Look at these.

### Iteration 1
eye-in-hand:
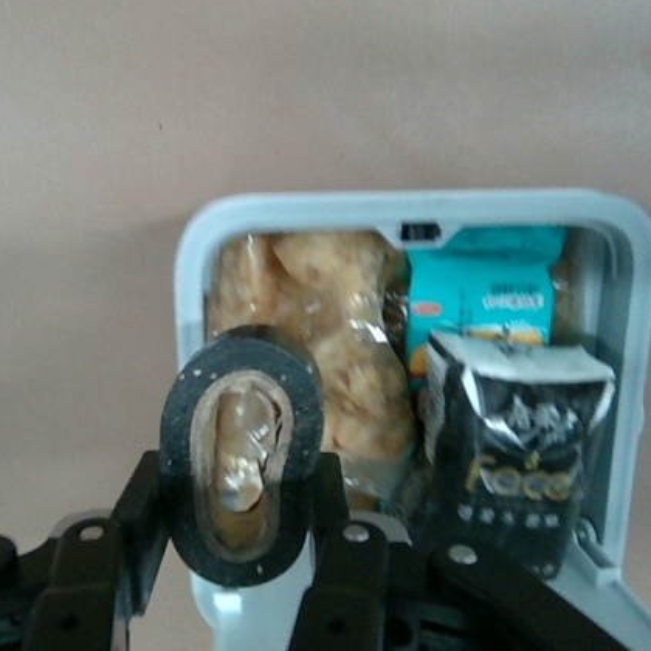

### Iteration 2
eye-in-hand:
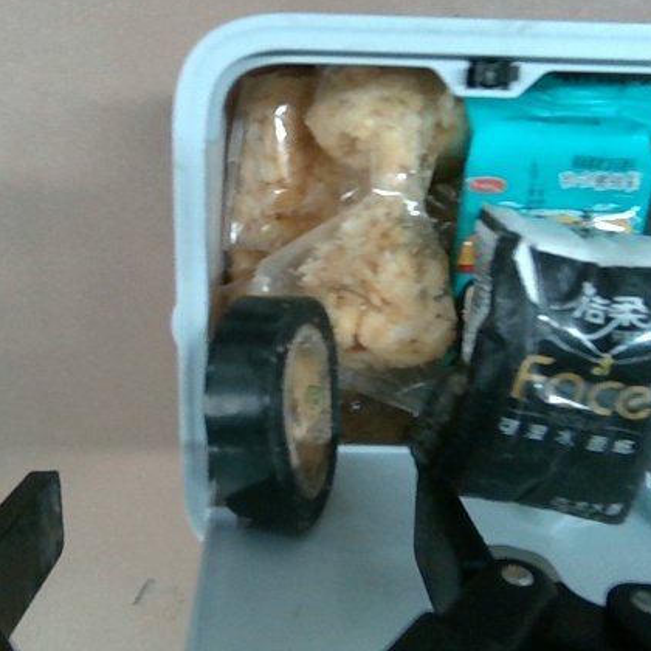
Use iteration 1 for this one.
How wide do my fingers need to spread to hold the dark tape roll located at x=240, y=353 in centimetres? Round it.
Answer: 4 cm
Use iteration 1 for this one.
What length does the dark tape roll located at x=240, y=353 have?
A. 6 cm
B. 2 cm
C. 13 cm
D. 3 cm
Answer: A
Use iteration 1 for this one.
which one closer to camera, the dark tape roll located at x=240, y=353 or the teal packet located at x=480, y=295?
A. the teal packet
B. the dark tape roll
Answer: B
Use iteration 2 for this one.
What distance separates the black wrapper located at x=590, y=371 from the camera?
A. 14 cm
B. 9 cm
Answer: A
